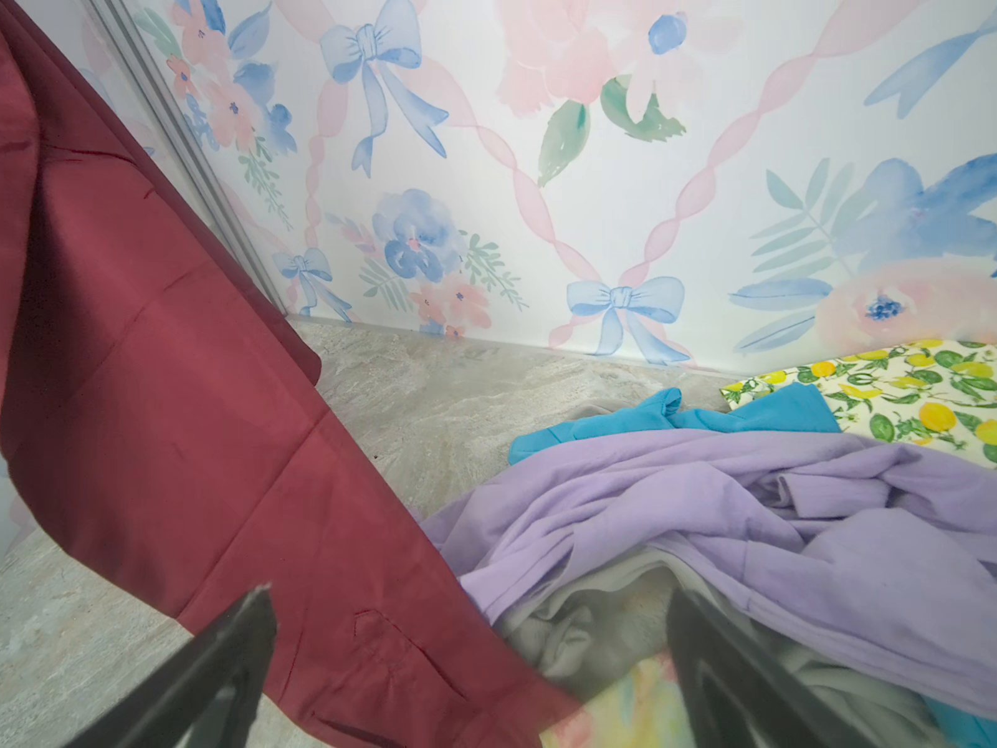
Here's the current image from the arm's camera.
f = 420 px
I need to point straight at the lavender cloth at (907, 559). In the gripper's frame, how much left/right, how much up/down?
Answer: Move the gripper 263 millimetres to the right and 117 millimetres down.
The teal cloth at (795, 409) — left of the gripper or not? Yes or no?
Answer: No
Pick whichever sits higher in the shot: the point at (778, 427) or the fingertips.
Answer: The point at (778, 427) is higher in the shot.
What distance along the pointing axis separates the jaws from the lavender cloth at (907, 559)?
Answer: Looks like 112 millimetres.
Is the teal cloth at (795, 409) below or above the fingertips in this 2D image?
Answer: The teal cloth at (795, 409) appears above the fingertips in the 2D image.
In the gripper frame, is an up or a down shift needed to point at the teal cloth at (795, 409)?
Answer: To aim directly at the teal cloth at (795, 409), the end effector must shift, in its own frame, down.
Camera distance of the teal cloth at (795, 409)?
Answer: Looks like 401 millimetres.
